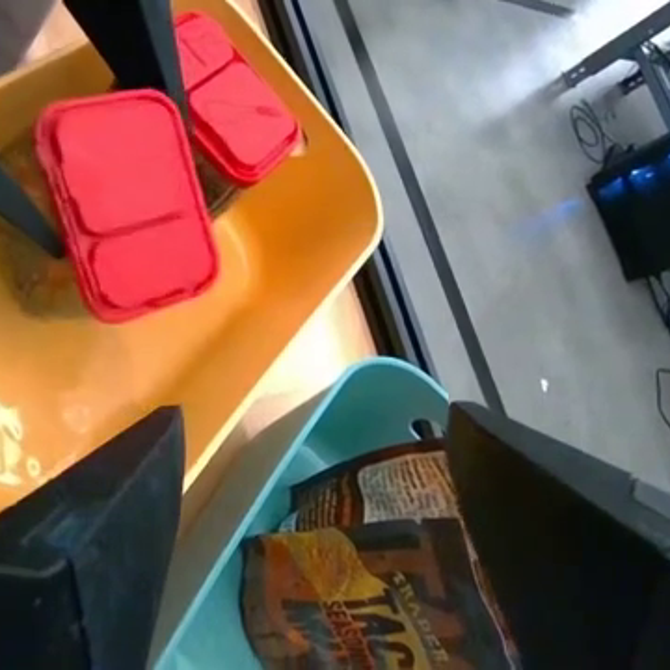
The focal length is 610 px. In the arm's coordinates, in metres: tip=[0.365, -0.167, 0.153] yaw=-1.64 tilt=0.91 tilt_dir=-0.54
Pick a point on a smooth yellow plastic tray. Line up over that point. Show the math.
Smooth yellow plastic tray: pixel (274, 280)
Going straight down, the gripper lands at: (76, 523)
Error right in the image: about 0.079 m
Error up in the image: about 0.121 m
Image right, in the arm's axes = (cos(yaw), sin(yaw)) = (cos(-1.64), sin(-1.64)) = (-0.069, -0.998)
Image up, in the arm's axes = (-sin(yaw), cos(yaw)) = (0.998, -0.069)
Move = error right * image right + error up * image up = 0.079 * (-0.069, -0.998) + 0.121 * (0.998, -0.069) = (0.115, -0.087) m
Goal = tip + move = (0.365, -0.167) + (0.115, -0.087) = (0.480, -0.254) m
Distance to move = sqrt(0.115^2 + (-0.087)^2) = 0.144 m
Lined up to begin with (within 0.02 m)? 0.144 >= 0.02, so no
